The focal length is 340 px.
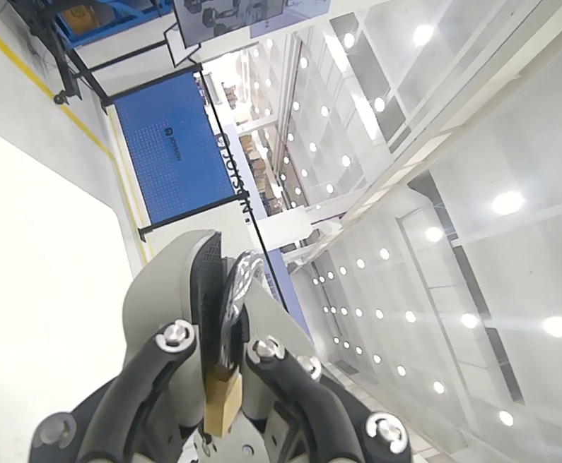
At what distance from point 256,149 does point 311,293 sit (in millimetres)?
4226

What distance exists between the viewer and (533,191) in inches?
272.31

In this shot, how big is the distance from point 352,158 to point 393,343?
5067 mm

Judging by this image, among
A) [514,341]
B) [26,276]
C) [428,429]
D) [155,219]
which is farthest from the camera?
[428,429]

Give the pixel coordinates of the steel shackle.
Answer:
(236, 289)

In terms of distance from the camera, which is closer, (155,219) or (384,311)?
(155,219)

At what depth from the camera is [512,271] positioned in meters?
7.478

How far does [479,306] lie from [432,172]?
3292mm

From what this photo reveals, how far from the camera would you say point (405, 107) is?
25.968 ft

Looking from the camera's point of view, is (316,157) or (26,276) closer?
(26,276)

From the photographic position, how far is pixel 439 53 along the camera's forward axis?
6.991 meters

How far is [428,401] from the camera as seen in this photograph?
9069 millimetres

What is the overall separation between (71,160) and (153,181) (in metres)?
1.165

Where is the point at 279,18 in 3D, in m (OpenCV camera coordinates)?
(-0.019, -2.096, 3.511)

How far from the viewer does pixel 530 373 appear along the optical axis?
744.9 cm

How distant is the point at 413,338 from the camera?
9155 millimetres

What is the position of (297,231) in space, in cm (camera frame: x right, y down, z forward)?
(39.6, 0.0, 867.1)

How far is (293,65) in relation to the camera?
8959 mm
